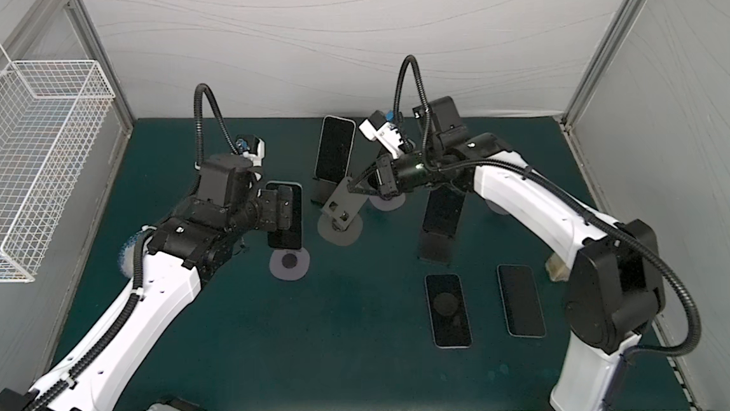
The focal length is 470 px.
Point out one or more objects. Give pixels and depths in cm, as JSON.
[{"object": "centre cracked phone", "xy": [449, 318], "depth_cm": 90.1}, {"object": "grey round stand", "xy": [288, 263], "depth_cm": 97.6}, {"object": "black stand", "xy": [429, 249], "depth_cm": 101.1}]
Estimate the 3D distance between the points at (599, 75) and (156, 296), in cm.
111.9
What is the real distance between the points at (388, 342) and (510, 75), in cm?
72.4
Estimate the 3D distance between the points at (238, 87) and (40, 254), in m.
0.589
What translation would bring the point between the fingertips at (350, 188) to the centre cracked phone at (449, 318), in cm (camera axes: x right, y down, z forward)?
19.5, 25.7, 7.3
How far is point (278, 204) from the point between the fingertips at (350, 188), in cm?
15.5
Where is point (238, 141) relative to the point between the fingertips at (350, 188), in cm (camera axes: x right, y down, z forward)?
-16.9, -7.6, -14.6
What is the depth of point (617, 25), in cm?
103.9
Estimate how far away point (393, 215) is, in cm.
108.8
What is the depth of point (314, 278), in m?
0.951
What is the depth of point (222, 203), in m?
0.586
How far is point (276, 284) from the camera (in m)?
0.959
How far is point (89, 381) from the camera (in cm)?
42.0
